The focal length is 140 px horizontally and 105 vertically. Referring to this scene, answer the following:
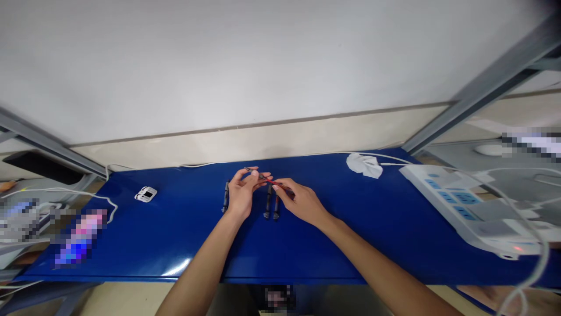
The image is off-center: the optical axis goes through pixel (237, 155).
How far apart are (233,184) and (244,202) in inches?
2.63

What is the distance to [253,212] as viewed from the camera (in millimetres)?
371

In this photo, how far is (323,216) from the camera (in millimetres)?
292

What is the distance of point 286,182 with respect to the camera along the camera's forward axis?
0.343m

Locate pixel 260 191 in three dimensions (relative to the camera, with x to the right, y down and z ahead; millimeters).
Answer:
(67, 142, 415)

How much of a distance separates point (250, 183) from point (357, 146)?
421 millimetres

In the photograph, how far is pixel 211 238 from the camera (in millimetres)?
294

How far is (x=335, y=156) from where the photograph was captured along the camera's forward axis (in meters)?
0.486

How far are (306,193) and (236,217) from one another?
0.169m

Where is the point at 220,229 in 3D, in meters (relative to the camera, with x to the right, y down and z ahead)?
(-0.037, 0.212, 0.301)

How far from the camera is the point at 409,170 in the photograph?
38.5 cm

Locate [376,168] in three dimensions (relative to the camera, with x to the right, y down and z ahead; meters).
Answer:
(0.381, 0.051, 0.385)

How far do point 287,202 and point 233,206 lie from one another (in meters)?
0.126

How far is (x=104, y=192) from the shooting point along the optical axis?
21.45 inches

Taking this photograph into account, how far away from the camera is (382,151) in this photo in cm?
49.4

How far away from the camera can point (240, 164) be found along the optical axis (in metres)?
0.534
